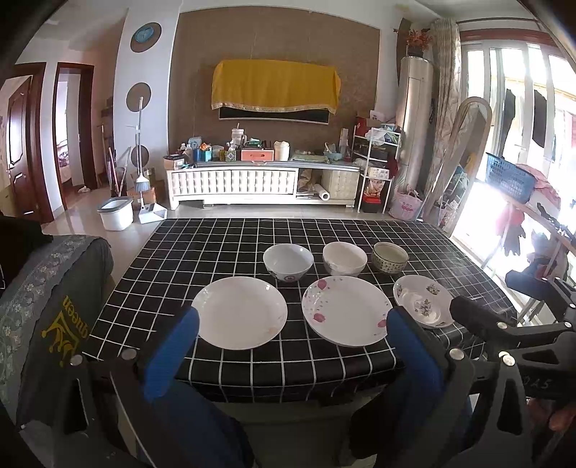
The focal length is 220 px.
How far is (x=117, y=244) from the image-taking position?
126.6cm

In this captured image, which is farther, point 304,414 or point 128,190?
point 128,190

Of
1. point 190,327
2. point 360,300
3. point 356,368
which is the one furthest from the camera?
point 360,300

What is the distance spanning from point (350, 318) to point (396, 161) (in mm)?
1964

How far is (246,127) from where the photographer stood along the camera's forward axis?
1.880 m

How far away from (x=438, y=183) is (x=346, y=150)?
1072 millimetres

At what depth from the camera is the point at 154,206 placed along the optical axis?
5.373ft

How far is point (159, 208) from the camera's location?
168.2 centimetres

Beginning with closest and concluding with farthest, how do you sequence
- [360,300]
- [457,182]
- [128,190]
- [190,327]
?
[190,327] < [360,300] < [128,190] < [457,182]

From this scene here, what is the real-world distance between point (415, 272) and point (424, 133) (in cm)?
192.5

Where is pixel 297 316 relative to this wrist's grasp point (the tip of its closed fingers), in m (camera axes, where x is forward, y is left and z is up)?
(0.291, -0.014, -0.115)

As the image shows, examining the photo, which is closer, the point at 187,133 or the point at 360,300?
the point at 360,300

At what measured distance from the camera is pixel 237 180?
1797 millimetres

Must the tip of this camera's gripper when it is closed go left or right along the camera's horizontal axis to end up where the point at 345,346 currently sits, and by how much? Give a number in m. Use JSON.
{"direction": "right", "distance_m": 0.093}

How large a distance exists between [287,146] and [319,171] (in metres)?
0.548

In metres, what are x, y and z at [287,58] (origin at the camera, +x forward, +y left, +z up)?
(1.557, 0.037, 1.727)

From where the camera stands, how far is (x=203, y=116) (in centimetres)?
174.8

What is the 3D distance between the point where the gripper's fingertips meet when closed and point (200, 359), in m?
0.287

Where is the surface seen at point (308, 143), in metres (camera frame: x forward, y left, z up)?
(2.048, -0.177, 0.980)

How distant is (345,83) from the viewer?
175.0cm

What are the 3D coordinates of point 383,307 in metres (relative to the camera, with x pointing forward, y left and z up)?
(0.418, -0.193, -0.140)

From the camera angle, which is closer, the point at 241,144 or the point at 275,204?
the point at 241,144

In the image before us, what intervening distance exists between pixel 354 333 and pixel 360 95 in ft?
7.532

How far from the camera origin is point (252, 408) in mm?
506

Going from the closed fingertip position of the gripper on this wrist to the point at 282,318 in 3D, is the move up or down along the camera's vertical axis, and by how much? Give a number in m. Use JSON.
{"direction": "down", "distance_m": 0.106}

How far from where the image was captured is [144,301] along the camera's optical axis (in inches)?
15.58

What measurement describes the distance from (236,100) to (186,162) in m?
0.716
